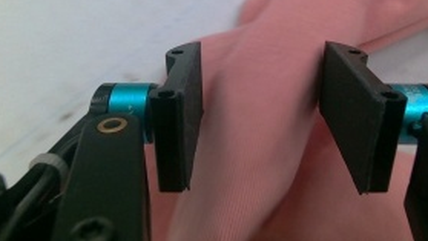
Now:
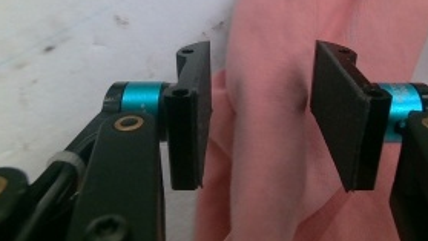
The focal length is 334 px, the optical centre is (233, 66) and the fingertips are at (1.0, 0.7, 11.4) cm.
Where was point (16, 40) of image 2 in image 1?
[35, 111]
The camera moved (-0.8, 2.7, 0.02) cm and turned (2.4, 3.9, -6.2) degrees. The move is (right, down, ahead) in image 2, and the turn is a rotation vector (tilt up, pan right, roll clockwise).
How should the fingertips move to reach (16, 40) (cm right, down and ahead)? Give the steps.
Same point in image 1: (35, 111)
Lens distortion: small
Corrected for the turn = (35, 111) rotated by (-2.4, -3.9, 6.2) degrees = (-3, 104)
Shift in y = 104 - 40 = 64 px
Pixels from centre = 104 - 66 = 38 px
Depth = (focal length × move down - pixels from centre × move ahead) / shift = (334 × 2.7 - 38 × 0.02) / 64 = (901.8 - 0.76) / 64 = 901.04 / 64 = 14.1 cm
Right of the camera = (x - centre x) × depth / focal length = (16 - 233) × 14.1 / 334 = -9.2 cm
Down from the camera = (y - centre y) × depth / focal length = (40 - 66) × 14.1 / 334 = -1.1 cm
Offset = (right, down, depth) - fingertips = (-9.2, -1.1, 14.1) - (1.0, 0.7, 11.4) = (-10.2, -1.8, 2.7) cm
If I closed now, would that point be between the fingertips? no
